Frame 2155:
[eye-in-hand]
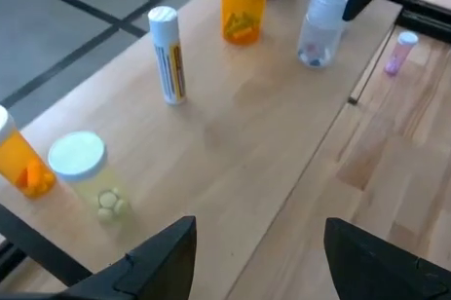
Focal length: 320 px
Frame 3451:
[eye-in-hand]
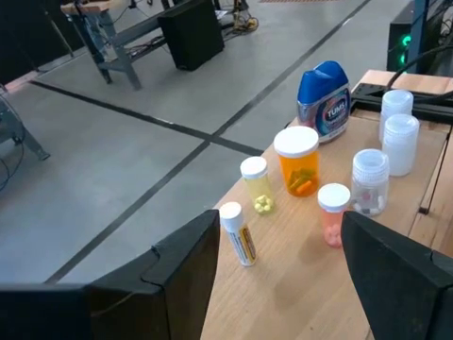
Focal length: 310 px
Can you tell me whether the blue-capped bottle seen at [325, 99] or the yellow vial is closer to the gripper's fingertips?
the yellow vial
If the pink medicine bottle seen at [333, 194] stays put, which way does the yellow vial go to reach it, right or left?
right
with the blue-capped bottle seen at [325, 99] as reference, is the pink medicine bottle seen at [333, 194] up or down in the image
down
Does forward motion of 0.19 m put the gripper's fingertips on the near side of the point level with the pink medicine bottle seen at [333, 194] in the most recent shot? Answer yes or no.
no
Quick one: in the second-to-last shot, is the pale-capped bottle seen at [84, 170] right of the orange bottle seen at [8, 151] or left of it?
right
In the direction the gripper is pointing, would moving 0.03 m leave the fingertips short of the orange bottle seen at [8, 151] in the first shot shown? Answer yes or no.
yes
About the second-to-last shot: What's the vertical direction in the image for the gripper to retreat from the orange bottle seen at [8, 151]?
down
